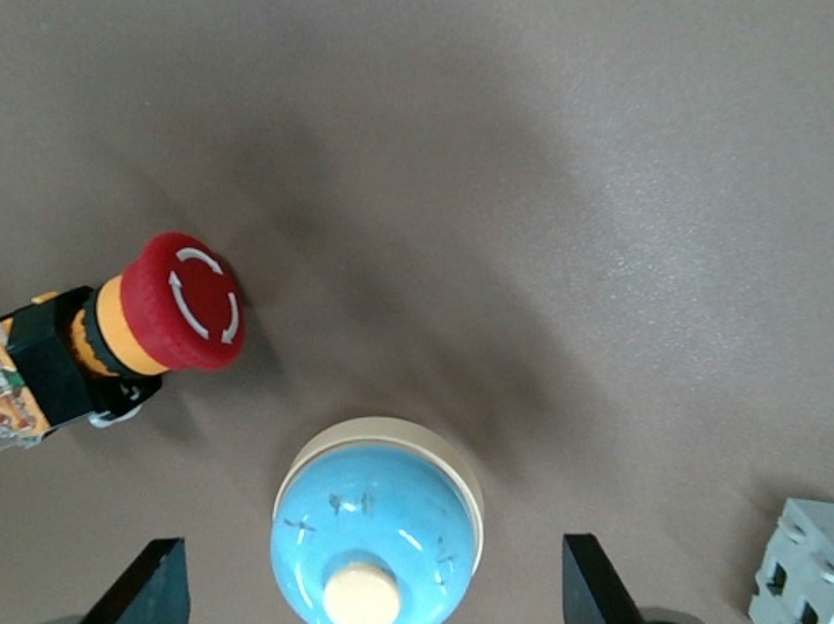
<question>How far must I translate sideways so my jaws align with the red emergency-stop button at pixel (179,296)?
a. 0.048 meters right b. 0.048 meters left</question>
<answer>b.</answer>
